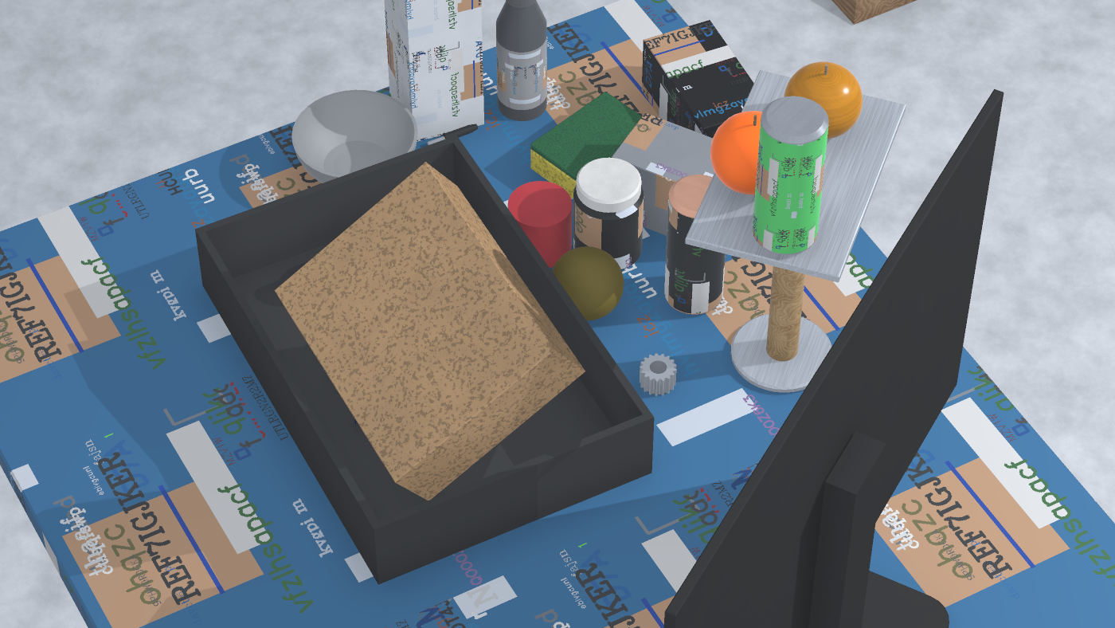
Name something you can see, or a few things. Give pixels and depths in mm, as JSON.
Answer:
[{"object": "ball", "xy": [590, 280], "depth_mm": 2544}, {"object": "sponge", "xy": [582, 140], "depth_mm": 2698}]

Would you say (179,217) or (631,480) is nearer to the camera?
(631,480)

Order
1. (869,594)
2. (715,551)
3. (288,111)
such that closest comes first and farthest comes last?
1. (715,551)
2. (869,594)
3. (288,111)

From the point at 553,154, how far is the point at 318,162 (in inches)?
8.84

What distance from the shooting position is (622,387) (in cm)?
244.5

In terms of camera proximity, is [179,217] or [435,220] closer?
[435,220]

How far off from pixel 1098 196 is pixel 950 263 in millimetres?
1692

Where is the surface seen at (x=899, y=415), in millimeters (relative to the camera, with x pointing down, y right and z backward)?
(81, 271, -2276)

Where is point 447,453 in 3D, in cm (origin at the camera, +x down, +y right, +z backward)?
(11.6, -9.1, -237.4)

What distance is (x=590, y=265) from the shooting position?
2.547 m

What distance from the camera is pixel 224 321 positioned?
101.93 inches

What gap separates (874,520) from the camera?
86.66 inches

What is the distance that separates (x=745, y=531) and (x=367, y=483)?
590 mm

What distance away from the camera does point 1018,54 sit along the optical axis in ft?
13.322

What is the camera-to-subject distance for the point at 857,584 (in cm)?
223.1

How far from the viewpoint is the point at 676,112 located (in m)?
2.716

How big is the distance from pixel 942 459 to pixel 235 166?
0.732 metres

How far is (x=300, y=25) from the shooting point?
13.447ft
